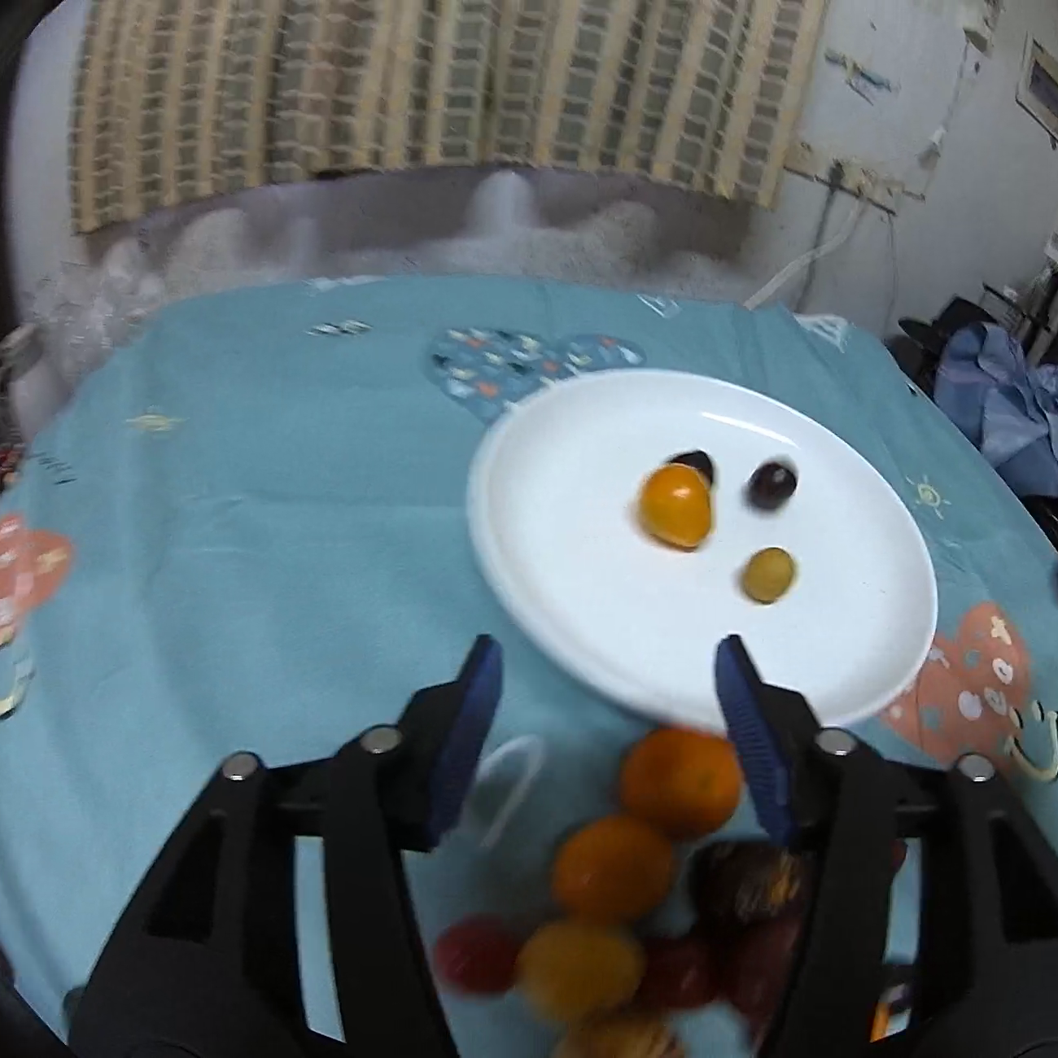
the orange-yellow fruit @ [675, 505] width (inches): 1.5
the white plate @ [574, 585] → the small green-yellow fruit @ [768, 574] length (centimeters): 9.4
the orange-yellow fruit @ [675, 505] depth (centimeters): 24.4
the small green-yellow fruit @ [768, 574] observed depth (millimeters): 233
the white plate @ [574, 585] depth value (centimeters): 23.2
